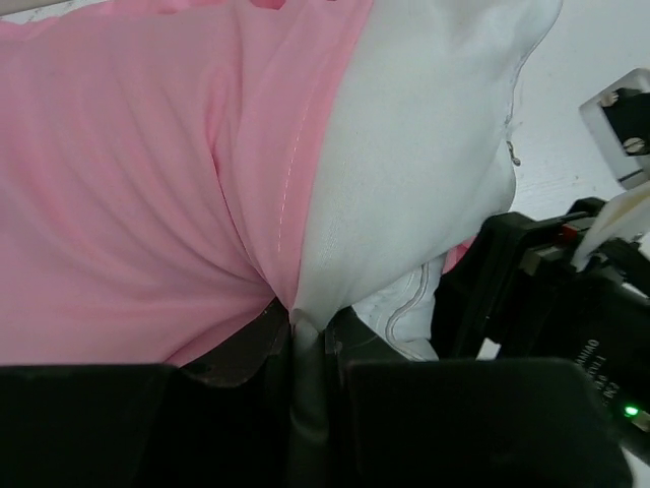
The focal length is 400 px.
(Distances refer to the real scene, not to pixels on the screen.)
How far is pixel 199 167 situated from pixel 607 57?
39.2 centimetres

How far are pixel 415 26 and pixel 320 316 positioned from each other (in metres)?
0.138

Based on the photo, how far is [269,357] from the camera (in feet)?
0.268

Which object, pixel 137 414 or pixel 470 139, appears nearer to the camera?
pixel 137 414

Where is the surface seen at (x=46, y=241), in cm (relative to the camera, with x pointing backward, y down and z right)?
(-32.5, -0.7, -23.3)

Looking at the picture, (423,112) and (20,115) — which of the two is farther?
(20,115)

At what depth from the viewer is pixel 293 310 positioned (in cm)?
11.8

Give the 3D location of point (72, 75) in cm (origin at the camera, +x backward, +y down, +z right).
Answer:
(-34.0, -15.0, -22.1)

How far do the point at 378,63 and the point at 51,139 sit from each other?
0.305 metres

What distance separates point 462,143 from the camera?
0.171 m

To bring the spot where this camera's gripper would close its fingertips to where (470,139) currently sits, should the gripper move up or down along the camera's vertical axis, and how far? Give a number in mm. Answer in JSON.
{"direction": "up", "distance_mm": 64}

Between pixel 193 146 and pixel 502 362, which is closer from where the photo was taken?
pixel 502 362

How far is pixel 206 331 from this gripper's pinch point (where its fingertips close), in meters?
0.183

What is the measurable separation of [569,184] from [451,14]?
0.864 feet

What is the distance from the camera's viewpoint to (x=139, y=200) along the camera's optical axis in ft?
1.018

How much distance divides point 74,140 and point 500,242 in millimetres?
341

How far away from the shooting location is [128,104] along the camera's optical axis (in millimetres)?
317

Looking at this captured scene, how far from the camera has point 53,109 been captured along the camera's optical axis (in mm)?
337

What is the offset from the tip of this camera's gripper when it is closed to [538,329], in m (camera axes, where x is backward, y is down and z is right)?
(-0.005, 0.015, 0.089)

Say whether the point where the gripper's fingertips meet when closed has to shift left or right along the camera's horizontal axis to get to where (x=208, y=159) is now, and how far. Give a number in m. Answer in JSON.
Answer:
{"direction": "left", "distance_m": 0.079}

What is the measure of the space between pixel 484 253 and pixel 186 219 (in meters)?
0.216

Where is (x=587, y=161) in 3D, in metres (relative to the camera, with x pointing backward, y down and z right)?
(-0.372, -0.084, 0.246)

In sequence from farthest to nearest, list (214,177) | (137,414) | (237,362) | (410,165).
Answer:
(214,177)
(410,165)
(237,362)
(137,414)

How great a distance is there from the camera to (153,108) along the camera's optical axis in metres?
0.307

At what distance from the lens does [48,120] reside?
336mm

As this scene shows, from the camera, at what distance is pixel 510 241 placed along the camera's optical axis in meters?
0.153

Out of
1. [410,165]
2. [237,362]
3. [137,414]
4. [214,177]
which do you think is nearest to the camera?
[137,414]
